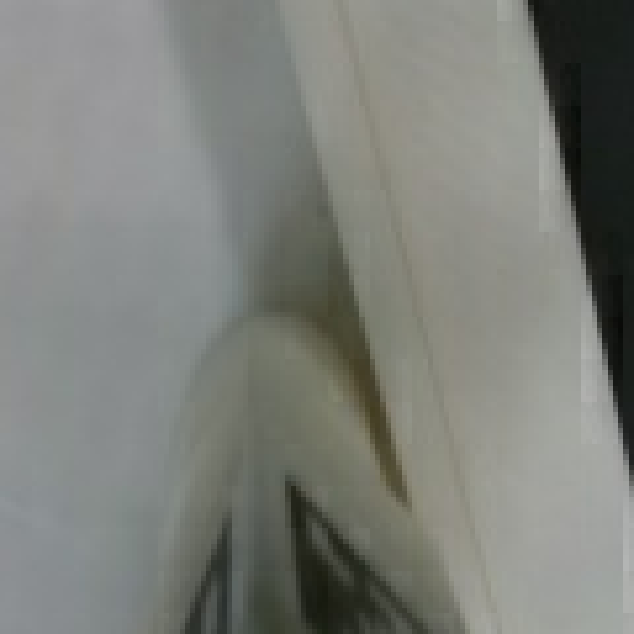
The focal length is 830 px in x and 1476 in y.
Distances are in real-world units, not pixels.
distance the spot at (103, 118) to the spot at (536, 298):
0.067 m
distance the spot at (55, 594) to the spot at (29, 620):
0.005 m
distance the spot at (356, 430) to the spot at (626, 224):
0.053 m
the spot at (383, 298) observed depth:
0.110 m
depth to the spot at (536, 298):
0.112 m
